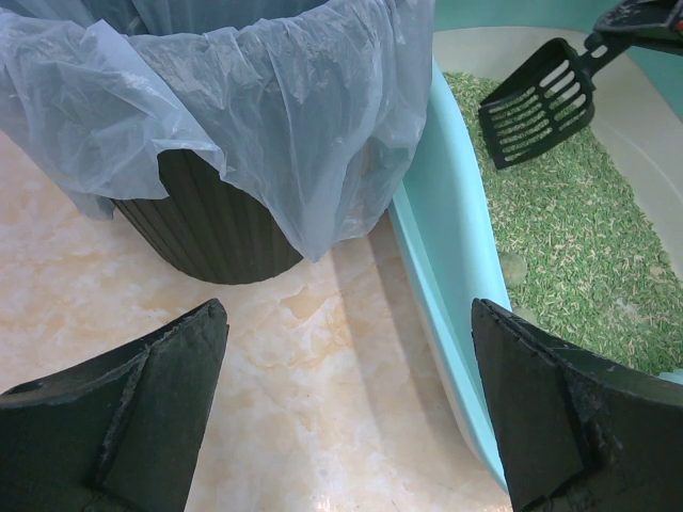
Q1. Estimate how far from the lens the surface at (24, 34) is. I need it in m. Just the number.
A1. 0.129

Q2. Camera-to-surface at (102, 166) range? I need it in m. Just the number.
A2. 0.153

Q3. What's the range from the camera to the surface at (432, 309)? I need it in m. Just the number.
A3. 0.293

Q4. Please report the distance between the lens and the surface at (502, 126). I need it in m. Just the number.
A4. 0.456

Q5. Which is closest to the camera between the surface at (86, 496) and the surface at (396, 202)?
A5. surface at (86, 496)

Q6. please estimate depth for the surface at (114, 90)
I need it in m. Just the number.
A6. 0.128

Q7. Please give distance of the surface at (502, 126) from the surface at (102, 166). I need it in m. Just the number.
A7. 0.415

